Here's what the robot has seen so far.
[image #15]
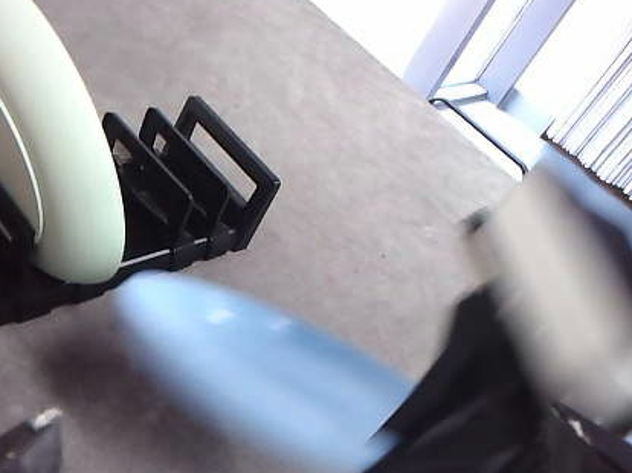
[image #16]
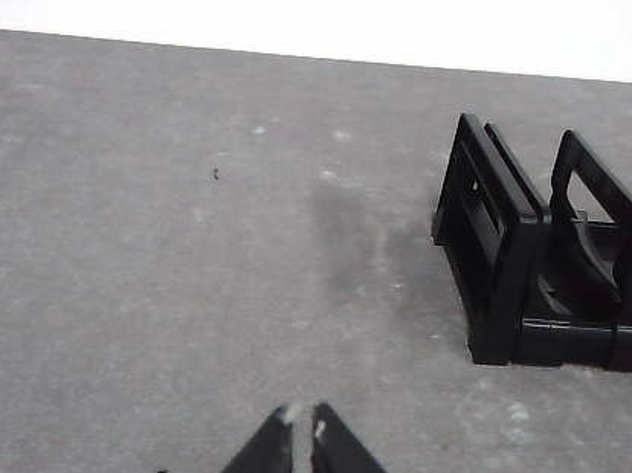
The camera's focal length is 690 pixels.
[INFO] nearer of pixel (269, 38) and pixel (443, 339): pixel (443, 339)
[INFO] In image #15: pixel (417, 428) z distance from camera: 27 centimeters
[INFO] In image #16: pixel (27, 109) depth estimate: 53 centimeters
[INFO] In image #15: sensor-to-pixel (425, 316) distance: 67 centimeters
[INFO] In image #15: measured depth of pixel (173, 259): 55 centimeters
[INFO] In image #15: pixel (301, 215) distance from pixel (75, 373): 31 centimeters
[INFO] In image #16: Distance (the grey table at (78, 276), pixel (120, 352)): 6 centimeters
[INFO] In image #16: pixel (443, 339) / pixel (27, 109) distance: 37 centimeters
